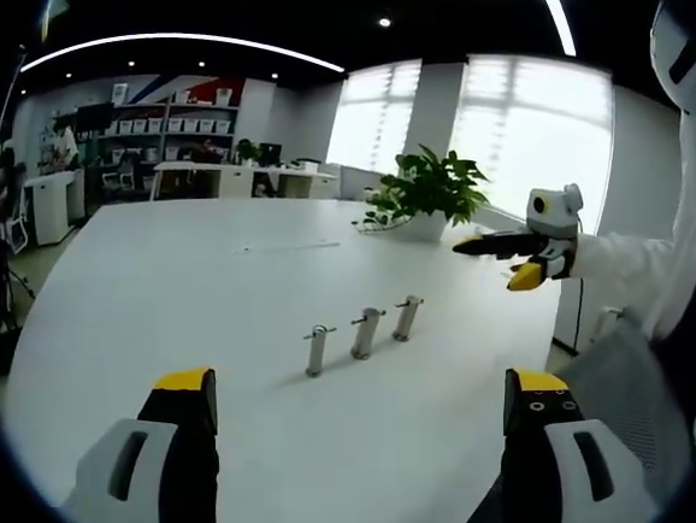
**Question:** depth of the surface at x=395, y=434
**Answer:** It's 20.3 cm away.

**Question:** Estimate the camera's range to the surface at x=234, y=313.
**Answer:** The surface at x=234, y=313 sits about 33.1 cm away.

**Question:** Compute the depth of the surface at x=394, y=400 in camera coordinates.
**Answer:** The camera is 24.5 cm from the surface at x=394, y=400.

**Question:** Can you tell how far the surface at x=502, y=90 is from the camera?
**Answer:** It's about 190.9 cm away.

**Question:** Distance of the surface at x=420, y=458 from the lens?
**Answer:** Around 17.7 cm.

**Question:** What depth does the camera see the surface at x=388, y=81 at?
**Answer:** Estimated at 316.3 cm.

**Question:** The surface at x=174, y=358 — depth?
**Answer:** Depth: 22.5 cm.

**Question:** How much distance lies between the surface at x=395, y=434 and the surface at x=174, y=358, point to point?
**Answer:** Best guess: 25.0 cm.

